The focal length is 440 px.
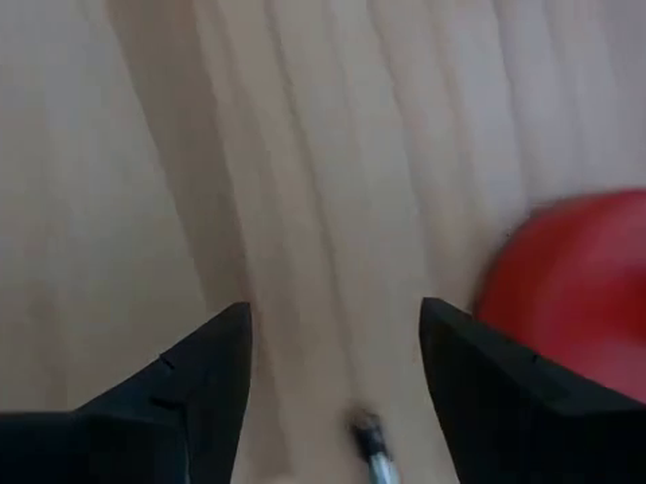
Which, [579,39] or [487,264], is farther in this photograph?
[579,39]

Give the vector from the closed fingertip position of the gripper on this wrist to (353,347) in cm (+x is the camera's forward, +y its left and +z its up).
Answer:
(3.4, -0.8, -1.5)

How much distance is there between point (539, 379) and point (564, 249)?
0.096 m

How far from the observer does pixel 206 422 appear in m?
0.069

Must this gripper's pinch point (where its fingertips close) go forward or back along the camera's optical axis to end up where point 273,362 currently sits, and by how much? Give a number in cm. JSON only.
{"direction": "forward", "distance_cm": 2.3}

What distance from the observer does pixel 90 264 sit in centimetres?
11.2

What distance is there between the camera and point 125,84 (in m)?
0.117

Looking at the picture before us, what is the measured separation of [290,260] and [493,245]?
0.080 m

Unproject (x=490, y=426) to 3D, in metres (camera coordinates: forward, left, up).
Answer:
(0.074, -0.027, -0.031)

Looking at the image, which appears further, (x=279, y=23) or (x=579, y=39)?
(x=579, y=39)

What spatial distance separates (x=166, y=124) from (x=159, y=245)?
34 millimetres

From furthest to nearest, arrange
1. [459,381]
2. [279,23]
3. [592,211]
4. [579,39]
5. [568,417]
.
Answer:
[579,39] > [592,211] > [279,23] > [459,381] > [568,417]

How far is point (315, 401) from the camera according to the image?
0.138 m

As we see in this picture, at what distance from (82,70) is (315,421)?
0.122m

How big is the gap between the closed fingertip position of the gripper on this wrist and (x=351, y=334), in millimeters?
36

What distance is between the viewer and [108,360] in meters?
0.114

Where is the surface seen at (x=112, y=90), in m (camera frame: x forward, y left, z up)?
(0.115, 0.058, 0.041)

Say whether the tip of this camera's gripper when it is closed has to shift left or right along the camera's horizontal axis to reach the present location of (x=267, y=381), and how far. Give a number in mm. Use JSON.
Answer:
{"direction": "left", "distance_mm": 18}

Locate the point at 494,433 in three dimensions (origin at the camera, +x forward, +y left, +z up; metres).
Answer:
(0.074, -0.028, -0.031)

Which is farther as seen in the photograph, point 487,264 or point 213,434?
point 487,264

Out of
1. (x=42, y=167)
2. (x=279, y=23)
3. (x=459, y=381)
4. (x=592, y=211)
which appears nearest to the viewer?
(x=459, y=381)

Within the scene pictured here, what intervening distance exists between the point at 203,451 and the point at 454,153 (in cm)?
13.1

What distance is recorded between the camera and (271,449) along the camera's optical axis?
13.2 cm

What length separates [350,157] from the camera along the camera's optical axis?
0.145 m

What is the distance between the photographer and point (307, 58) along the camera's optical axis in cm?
13.9

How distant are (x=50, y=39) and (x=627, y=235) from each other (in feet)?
0.626

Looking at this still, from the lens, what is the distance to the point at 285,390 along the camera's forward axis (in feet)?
0.440
